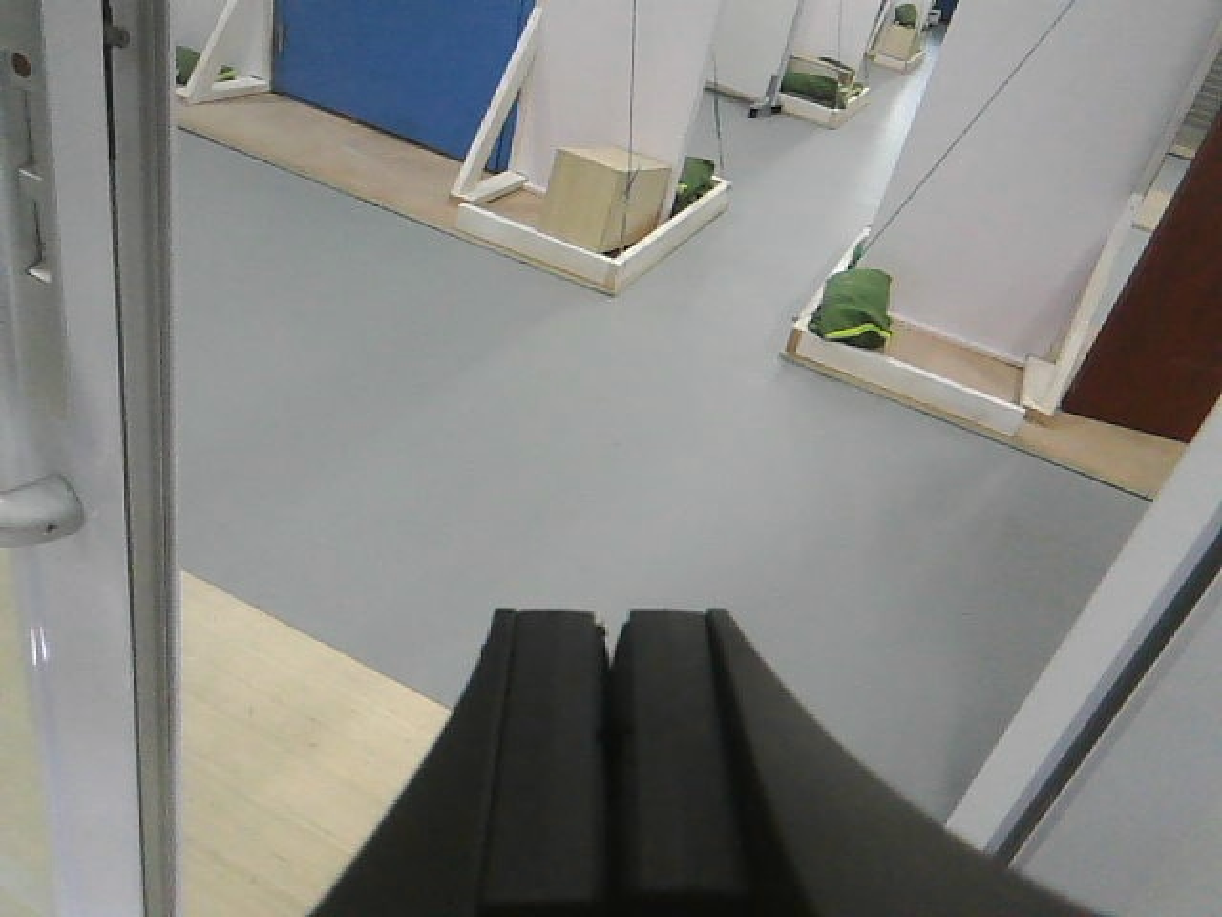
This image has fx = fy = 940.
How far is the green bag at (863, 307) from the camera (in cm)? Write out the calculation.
Actual size ~ 18.8 cm
Edge pixels: (822, 298), (889, 313)
Apparent size = sqrt((889 - 822)**2 + (313 - 298)**2) = 69 px
Distance = focal length * actual size / apparent size = 940 * 18.8 / 69 = 256.1 cm
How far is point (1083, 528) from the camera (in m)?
2.187
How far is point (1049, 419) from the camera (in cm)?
257.9
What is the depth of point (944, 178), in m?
2.766
